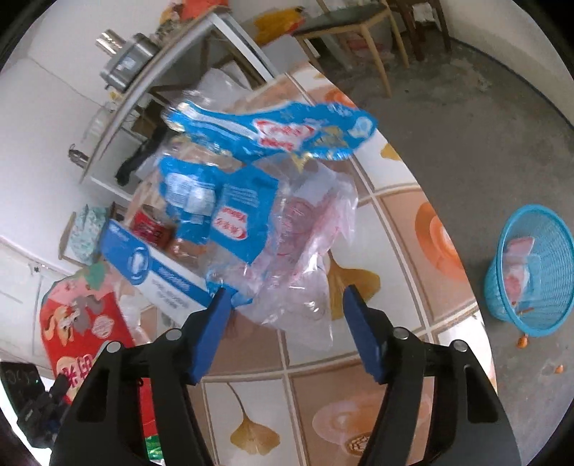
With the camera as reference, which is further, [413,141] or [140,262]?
[413,141]

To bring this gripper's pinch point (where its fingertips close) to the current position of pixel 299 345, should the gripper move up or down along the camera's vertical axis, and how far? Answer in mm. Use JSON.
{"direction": "down", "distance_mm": 37}

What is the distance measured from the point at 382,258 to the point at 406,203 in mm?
46

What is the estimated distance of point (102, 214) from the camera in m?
1.178

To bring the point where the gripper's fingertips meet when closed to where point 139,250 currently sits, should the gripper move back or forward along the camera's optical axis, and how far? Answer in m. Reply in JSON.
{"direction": "forward", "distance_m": 0.059}

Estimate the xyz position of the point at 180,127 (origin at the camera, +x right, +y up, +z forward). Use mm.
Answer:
(-105, 112, 187)

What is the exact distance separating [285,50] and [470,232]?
1.577 metres

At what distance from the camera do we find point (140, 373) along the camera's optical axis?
2.25 inches

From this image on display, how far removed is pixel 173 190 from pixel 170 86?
184.8 cm

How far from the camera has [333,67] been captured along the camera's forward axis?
1.123 m

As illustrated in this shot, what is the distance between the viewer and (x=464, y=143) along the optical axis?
0.532 m

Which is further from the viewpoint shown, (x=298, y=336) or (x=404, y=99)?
(x=404, y=99)

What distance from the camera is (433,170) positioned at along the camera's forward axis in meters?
0.581

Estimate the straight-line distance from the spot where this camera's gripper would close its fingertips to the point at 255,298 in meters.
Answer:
0.018

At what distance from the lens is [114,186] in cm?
105.9

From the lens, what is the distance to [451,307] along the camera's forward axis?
98mm

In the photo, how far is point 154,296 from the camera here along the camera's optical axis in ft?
0.553

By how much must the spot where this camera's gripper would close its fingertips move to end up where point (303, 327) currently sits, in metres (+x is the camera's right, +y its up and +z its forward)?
(0.012, -0.024, 0.009)

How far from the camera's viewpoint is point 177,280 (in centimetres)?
16.5

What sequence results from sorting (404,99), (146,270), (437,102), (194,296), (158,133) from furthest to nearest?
1. (158,133)
2. (404,99)
3. (437,102)
4. (146,270)
5. (194,296)

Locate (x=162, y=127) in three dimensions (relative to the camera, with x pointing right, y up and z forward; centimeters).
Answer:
(-76.6, 69.0, 111.1)

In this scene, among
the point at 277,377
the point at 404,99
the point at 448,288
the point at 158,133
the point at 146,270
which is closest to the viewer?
the point at 448,288

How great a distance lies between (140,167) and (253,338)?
4.474ft

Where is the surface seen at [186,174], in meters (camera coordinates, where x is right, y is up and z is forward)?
(-0.096, 0.061, 0.196)

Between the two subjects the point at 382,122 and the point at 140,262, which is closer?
the point at 140,262

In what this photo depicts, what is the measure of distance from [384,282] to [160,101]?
7.488 feet
